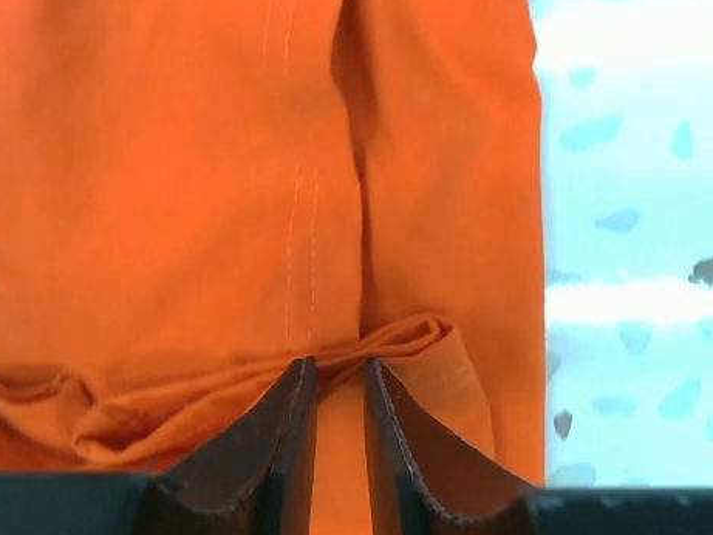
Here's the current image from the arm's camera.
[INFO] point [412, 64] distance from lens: 5.7 inches.
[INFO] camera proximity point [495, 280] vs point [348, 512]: Point [495, 280].
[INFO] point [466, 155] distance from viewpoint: 5.8 inches.
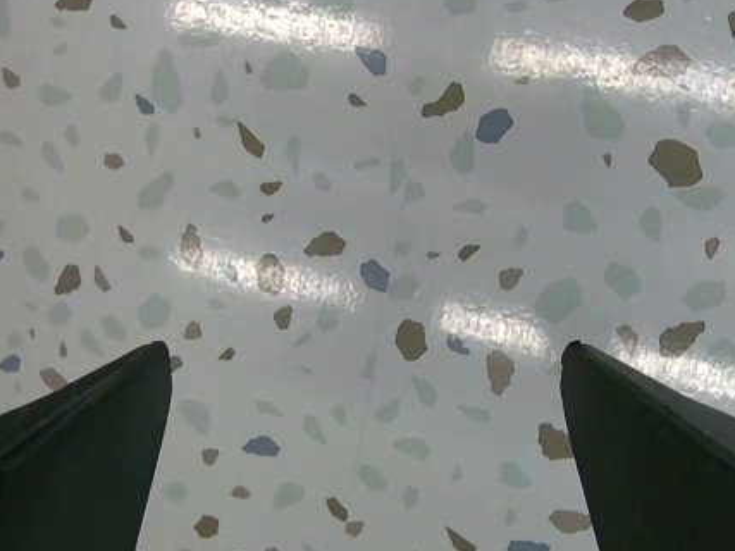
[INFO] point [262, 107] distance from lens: 11.6 inches.
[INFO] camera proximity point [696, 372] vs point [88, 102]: Point [696, 372].
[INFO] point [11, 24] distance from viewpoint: 12.4 inches.
